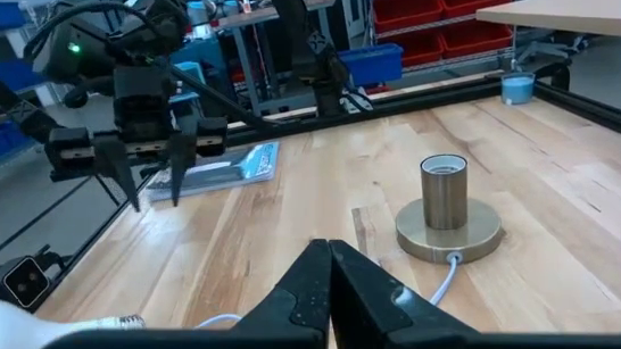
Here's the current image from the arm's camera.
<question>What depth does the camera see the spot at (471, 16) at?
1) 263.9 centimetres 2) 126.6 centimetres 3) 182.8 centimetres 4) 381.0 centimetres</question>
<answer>1</answer>
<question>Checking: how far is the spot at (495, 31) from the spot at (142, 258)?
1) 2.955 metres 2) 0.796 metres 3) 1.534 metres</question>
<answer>1</answer>
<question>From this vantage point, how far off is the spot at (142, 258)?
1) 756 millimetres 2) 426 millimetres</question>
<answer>2</answer>
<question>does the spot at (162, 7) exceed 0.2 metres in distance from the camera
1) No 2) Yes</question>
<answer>2</answer>
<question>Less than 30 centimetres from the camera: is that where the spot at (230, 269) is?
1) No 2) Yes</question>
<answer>1</answer>
